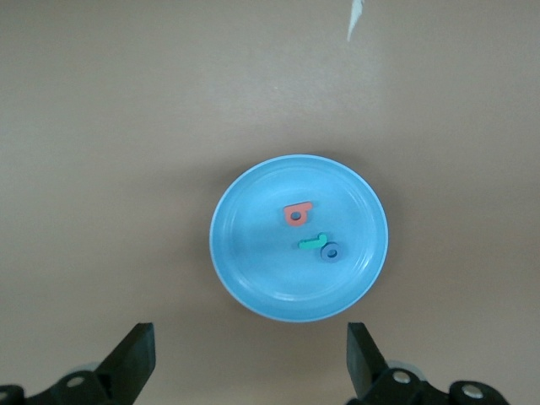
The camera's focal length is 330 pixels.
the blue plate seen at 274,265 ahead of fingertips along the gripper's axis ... 8.7 inches
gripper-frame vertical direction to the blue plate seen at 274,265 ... Down
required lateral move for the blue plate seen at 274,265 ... Right
